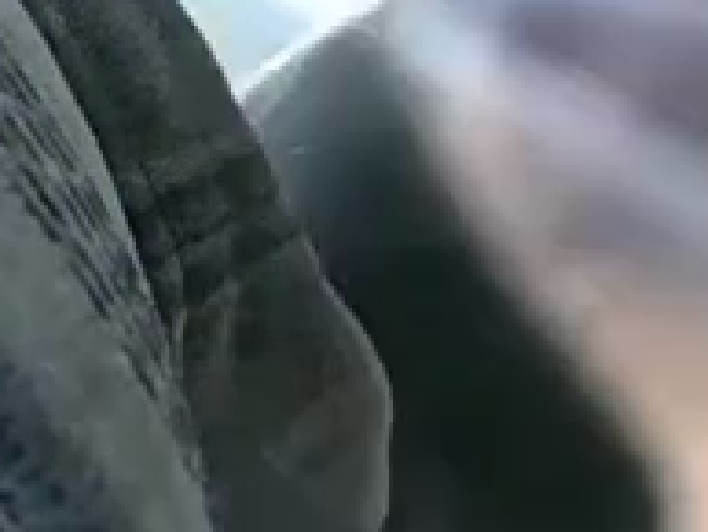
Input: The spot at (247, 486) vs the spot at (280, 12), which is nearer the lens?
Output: the spot at (247, 486)
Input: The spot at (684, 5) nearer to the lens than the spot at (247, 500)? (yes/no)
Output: no
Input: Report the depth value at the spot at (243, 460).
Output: 0.098 m
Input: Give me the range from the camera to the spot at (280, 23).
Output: 0.412 m
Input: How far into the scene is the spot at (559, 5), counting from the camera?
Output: 0.433 m
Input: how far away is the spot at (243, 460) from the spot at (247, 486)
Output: 0.006 m
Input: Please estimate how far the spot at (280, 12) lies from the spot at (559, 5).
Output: 0.095 m
